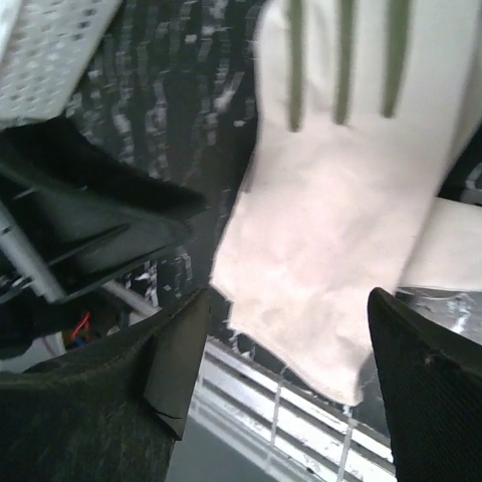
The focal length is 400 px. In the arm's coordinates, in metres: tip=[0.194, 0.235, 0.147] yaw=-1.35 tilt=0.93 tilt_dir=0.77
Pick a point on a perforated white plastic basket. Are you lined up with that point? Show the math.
Perforated white plastic basket: pixel (44, 40)
Spot straight below the gripper: (382, 265)
Offset right in the image ≈ -0.332 m
Offset up in the image ≈ 0.184 m
Image right, in the arm's axes = (cos(yaw), sin(yaw)) = (cos(-1.35), sin(-1.35)) = (0.219, -0.976)
Image up, in the arm's axes = (-sin(yaw), cos(yaw)) = (0.976, 0.219)
Move = offset right × image right + offset up × image up = -0.332 × (0.219, -0.976) + 0.184 × (0.976, 0.219) = (0.107, 0.364) m
Target = tip + move = (0.194, 0.235) + (0.107, 0.364) = (0.301, 0.599) m
Distance to move = √(0.107² + 0.364²) = 0.379 m
Lined up (within 0.02 m)? 0.379 ≥ 0.02, so no
